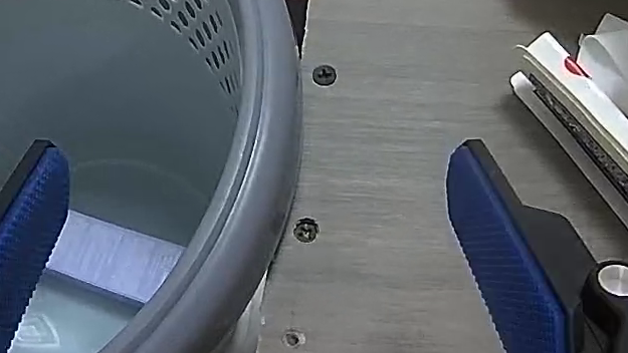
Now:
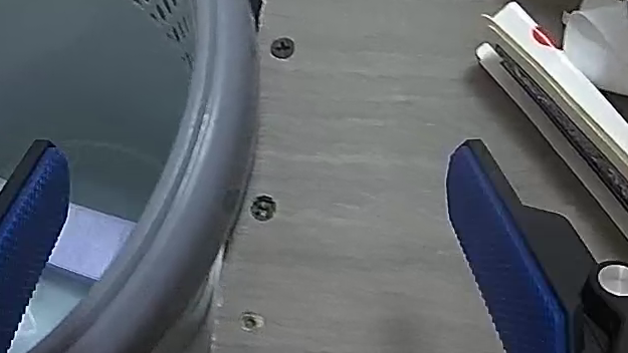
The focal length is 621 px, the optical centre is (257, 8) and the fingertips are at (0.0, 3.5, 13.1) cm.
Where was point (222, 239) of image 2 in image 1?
[267, 259]
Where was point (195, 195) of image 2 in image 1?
[244, 216]
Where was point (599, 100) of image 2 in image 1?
[627, 128]
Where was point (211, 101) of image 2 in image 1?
[260, 126]
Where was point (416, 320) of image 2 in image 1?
[444, 335]
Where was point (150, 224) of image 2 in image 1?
[203, 243]
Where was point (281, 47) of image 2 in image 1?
[323, 74]
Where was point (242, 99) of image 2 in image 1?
[287, 124]
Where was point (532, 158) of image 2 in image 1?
[561, 182]
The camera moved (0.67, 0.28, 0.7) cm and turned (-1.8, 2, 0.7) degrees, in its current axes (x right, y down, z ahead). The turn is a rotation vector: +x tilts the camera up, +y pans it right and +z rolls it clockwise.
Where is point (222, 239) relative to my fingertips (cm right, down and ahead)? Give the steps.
Same point in image 1: (267, 259)
Lens distortion: too large to triangulate
Estimated depth ≈ 15.1 cm
Right of the camera ≈ -0.9 cm
Down from the camera ≈ 5.9 cm
From the fingertips = (right, down, depth) - fingertips = (-0.9, 5.9, 15.1) - (0.0, 3.5, 13.1) = (-0.9, 2.4, 2.0) cm
Is that point where the fingertips would close? no
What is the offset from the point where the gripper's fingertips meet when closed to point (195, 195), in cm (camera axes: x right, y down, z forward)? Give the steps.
Same point in image 1: (244, 216)
Lens distortion: small
Without the rotation = (244, 216) rotated by (1.8, -2, -0.7) degrees = (225, 195)
Disparity in x = 225 - 195 = 30 px
Pixels from centre = 225 - 257 = -32 px
Depth = (focal length * move right - pixels from centre * move ahead) / disparity = (621 * 0.67 - (-32) * 0.7) / 30 = (416.07 - (-22.4)) / 30 = 438.47 / 30 = 14.6 cm
Right of the camera ≈ -1.5 cm
Down from the camera ≈ 4.6 cm
From the fingertips = (right, down, depth) - fingertips = (-1.5, 4.6, 14.6) - (0.0, 3.5, 13.1) = (-1.5, 1.1, 1.5) cm
Is that point where the fingertips would close? maybe
